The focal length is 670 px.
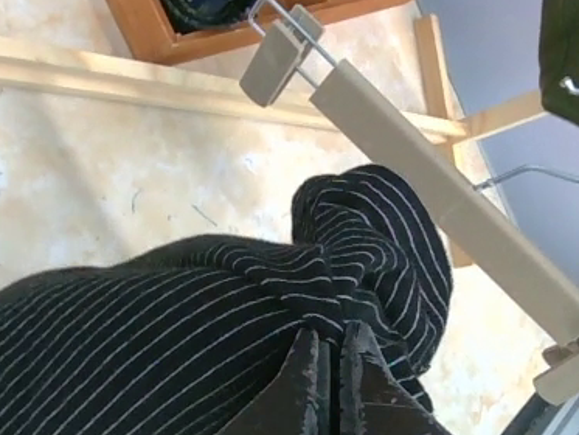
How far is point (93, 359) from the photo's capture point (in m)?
0.16

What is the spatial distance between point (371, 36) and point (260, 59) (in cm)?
35.4

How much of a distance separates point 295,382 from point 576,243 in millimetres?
764

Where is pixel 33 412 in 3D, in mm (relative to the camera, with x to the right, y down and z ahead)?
(-62, 47, 164)

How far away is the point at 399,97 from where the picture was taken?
68.9 cm

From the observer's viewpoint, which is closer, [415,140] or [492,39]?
[415,140]

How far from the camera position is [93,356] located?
0.16 metres

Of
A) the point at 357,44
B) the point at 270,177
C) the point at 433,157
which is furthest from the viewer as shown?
the point at 357,44

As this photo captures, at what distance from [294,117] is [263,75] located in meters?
0.22

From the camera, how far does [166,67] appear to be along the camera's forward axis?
0.47 metres

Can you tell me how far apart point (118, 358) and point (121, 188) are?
0.33 m

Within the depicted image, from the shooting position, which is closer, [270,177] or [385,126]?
[385,126]

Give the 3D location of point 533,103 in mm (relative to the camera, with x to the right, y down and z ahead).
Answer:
(226, -105, 609)

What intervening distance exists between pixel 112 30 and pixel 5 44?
10.0cm

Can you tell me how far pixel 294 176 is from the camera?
57.6 centimetres

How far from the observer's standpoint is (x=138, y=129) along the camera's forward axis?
49.7 centimetres

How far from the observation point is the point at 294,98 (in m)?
0.54

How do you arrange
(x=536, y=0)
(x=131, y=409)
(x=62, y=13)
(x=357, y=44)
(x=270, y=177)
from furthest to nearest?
1. (x=536, y=0)
2. (x=357, y=44)
3. (x=270, y=177)
4. (x=62, y=13)
5. (x=131, y=409)

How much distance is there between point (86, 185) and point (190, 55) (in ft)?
0.42

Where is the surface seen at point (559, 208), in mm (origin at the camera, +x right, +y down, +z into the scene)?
(326, -10, 787)

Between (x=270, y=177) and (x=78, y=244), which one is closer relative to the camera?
(x=78, y=244)

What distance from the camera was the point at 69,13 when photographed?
486 millimetres

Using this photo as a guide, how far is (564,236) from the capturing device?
0.80 metres
